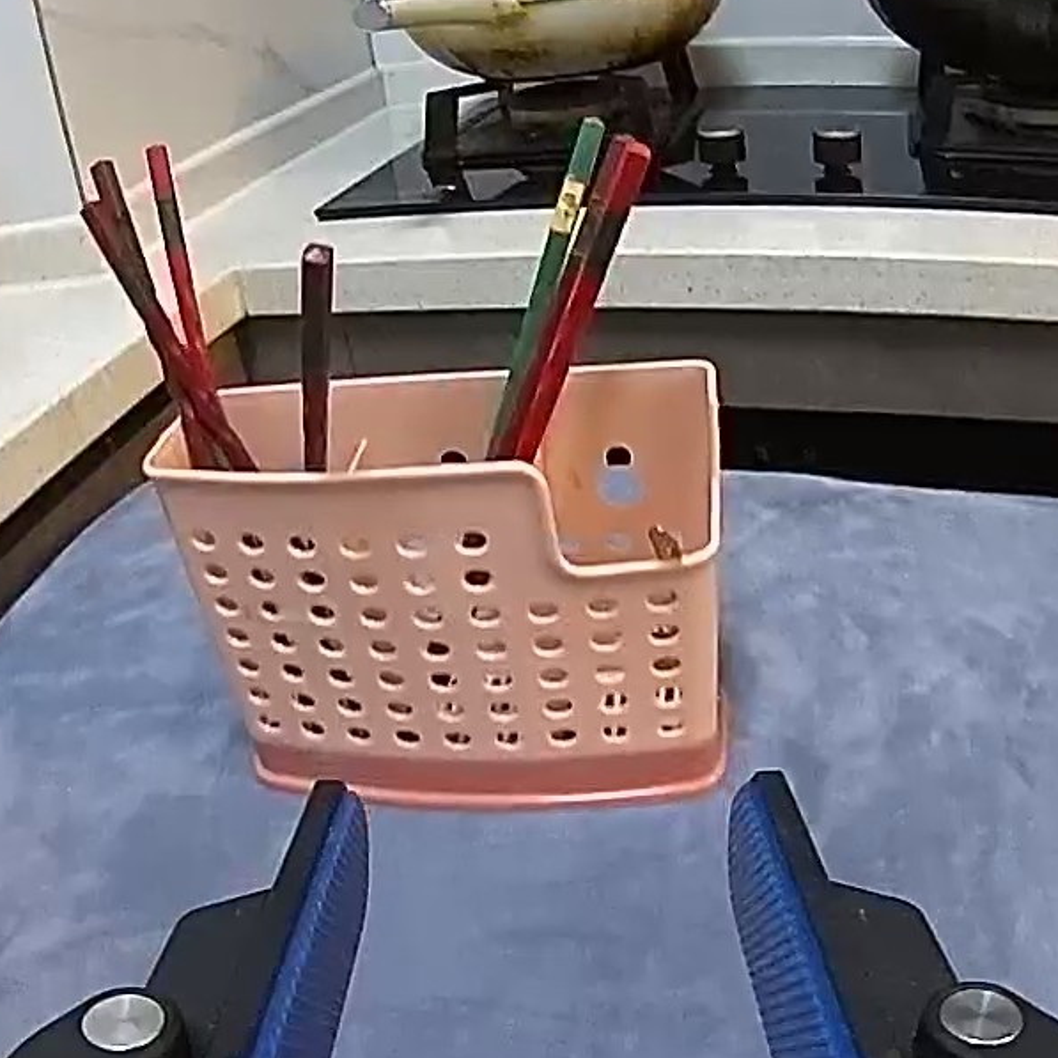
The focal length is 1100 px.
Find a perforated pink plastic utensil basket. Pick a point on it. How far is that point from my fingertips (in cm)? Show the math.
Where the fingertips would meet: at (556, 844), depth ≈ 12.9 cm
Perforated pink plastic utensil basket: at (436, 624), depth ≈ 35.5 cm
Forward = object depth - fingertip depth = 35.5 - 12.9 = 22.6 cm
Right of the fingertips ≈ -3.7 cm
Down from the fingertips ≈ -0.9 cm
Distance = sqrt(forward^2 + right^2 + down^2) = sqrt(22.6^2 + (-3.7)^2 + (-0.9)^2) = 22.9 cm
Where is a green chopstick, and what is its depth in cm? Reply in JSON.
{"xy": [516, 385], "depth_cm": 33.4}
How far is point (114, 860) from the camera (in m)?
0.390
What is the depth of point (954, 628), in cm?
45.0
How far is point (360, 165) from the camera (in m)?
1.037
